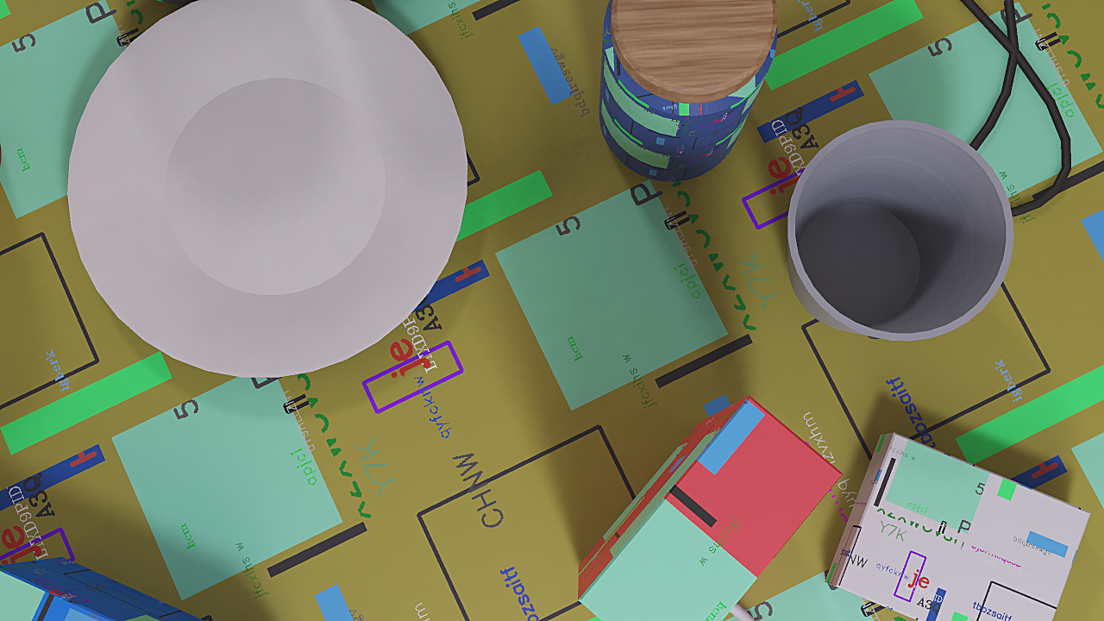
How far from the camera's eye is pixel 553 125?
1.990ft

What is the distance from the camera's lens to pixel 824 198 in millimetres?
576

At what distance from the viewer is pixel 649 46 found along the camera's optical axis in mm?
474

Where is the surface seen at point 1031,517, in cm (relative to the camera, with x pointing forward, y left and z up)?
(55.1, -20.5, -8.8)

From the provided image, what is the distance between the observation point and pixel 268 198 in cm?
60.0

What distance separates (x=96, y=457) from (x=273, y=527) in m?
0.088

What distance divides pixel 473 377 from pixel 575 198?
0.096 m

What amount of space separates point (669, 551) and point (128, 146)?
340 mm

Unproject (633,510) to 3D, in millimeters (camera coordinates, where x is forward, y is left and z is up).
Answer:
(512, -32, -79)

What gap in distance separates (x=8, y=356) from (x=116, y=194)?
0.298ft

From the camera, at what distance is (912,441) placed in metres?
0.557

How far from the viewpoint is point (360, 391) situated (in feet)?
1.940

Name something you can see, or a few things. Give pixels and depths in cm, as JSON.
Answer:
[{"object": "box", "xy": [706, 521], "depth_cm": 40.3}]

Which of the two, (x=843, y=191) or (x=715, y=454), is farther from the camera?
(x=843, y=191)

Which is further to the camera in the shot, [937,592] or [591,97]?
[591,97]

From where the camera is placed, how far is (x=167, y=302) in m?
0.586

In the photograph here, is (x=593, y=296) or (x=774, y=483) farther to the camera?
(x=593, y=296)

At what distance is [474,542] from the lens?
22.87 inches
